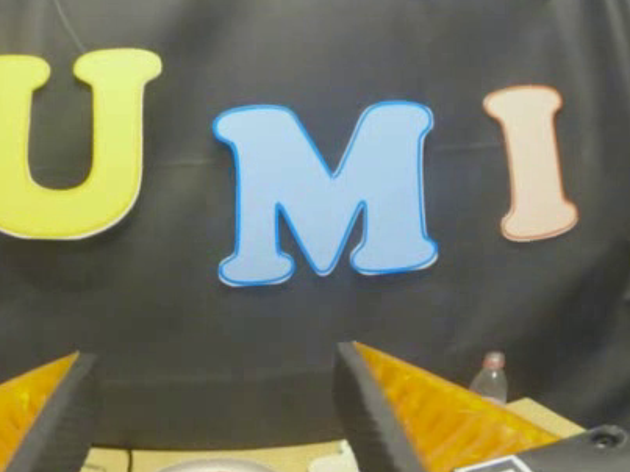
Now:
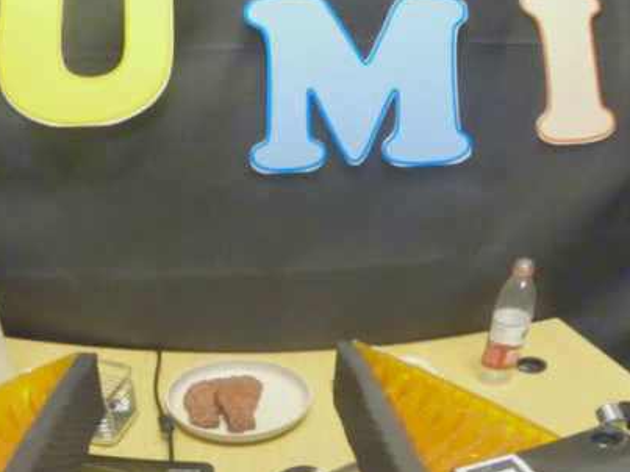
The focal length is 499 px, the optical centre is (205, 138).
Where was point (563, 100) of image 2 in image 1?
[527, 198]
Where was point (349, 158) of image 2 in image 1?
[317, 269]
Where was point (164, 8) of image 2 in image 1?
[134, 121]
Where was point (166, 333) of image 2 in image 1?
[138, 434]
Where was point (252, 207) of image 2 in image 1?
[221, 317]
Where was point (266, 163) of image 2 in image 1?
[235, 276]
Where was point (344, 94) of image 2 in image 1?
[312, 208]
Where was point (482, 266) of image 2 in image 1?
[452, 362]
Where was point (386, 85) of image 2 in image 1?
[354, 197]
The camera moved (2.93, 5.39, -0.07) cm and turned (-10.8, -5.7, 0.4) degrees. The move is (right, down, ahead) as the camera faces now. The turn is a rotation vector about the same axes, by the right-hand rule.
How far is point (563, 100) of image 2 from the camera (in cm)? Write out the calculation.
In image 1: (527, 198)
Lens distortion: too large to triangulate
Estimated depth: about 75.7 cm
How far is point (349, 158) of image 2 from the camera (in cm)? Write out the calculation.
In image 1: (317, 269)
Lens distortion: too large to triangulate
Estimated depth: about 79.1 cm
